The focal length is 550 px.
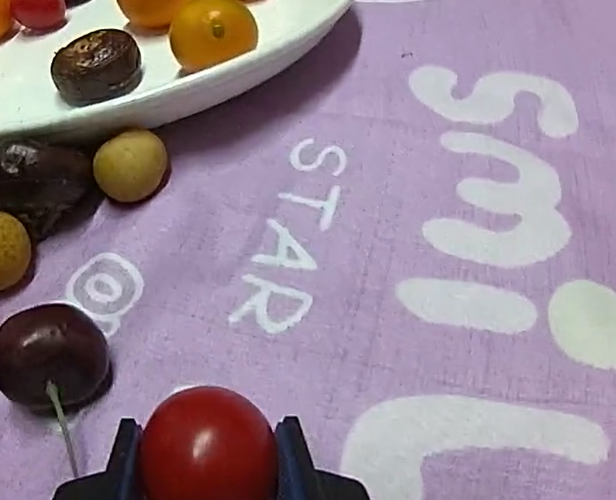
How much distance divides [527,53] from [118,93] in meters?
0.19

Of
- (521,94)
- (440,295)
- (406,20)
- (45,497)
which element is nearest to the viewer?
(45,497)

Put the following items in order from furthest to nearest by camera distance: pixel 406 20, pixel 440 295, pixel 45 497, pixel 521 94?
1. pixel 406 20
2. pixel 521 94
3. pixel 440 295
4. pixel 45 497

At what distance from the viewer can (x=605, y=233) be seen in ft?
0.54

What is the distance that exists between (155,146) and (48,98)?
0.284 feet

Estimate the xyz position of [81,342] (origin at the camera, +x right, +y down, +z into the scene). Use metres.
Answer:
(-0.056, 0.023, 0.125)

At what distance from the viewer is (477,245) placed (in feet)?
0.53

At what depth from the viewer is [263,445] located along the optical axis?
0.10m

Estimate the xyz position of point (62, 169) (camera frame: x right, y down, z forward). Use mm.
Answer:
(-78, -27, 161)

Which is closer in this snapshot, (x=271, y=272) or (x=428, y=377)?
(x=428, y=377)

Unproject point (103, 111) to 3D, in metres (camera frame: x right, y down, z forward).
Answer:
(-0.065, -0.046, 0.164)

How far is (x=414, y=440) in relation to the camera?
124mm

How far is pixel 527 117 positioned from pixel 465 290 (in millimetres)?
96

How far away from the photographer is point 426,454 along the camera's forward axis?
121 millimetres

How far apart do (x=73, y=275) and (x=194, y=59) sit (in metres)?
0.10

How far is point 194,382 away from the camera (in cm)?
13.6

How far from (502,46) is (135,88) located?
0.17m

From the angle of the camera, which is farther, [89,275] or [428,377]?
[89,275]

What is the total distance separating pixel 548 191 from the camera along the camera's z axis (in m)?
0.18

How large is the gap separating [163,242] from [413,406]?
92mm

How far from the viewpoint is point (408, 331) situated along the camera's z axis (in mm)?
144

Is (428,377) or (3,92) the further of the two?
(3,92)

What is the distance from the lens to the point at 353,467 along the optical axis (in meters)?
0.12
